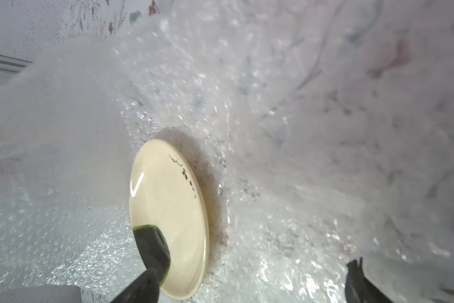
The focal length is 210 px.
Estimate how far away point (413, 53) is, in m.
0.092
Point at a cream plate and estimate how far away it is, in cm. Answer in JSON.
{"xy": [166, 201], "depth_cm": 22.9}
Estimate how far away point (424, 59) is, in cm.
9.0
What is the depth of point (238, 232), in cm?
17.0
